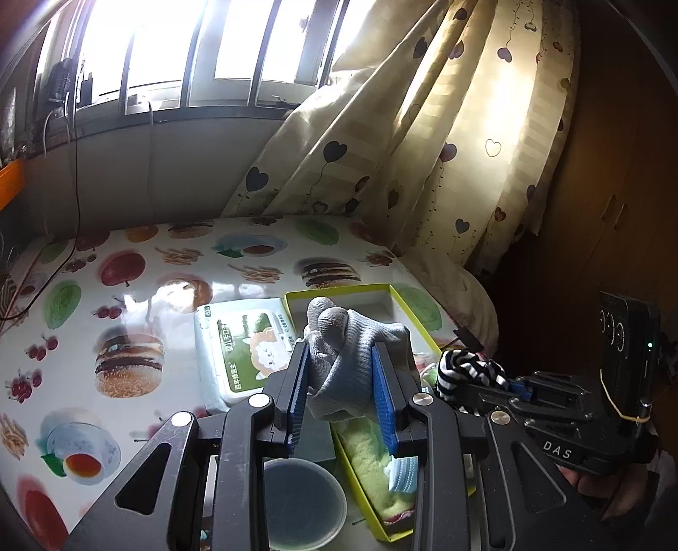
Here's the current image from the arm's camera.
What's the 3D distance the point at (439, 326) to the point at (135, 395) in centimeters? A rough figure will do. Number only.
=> 40
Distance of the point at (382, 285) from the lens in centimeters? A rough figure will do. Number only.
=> 36
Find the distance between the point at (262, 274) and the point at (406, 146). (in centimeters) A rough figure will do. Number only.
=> 45
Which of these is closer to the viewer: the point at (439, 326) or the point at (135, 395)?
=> point at (135, 395)
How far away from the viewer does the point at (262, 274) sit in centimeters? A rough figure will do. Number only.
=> 37
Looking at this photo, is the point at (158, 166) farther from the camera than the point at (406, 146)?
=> no
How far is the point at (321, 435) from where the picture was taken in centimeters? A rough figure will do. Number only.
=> 18
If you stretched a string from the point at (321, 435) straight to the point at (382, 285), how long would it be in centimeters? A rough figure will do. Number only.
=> 23
